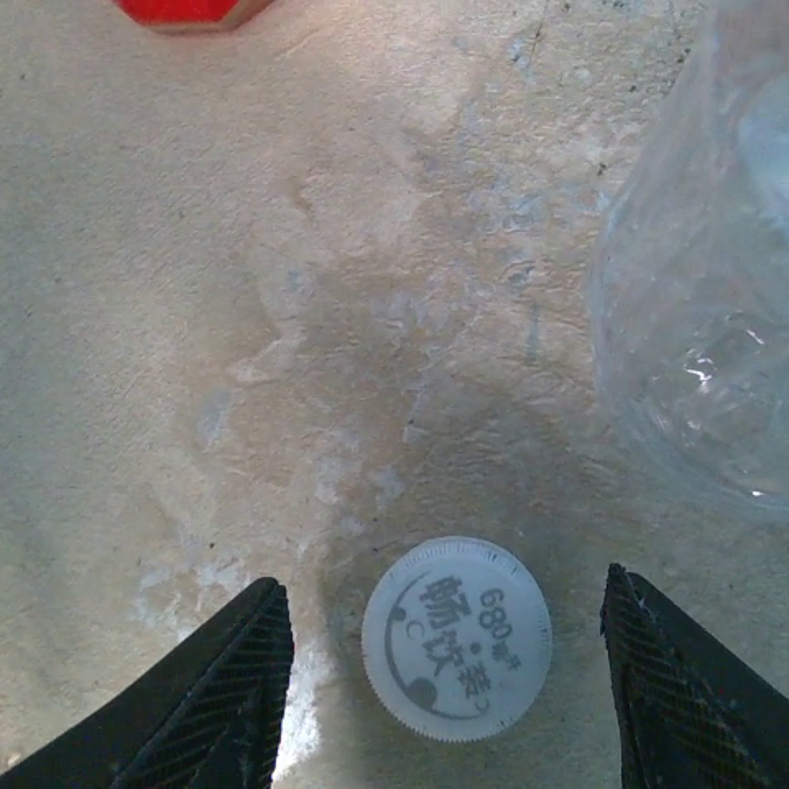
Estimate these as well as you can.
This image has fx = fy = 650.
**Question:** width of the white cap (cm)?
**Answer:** about 2.8 cm

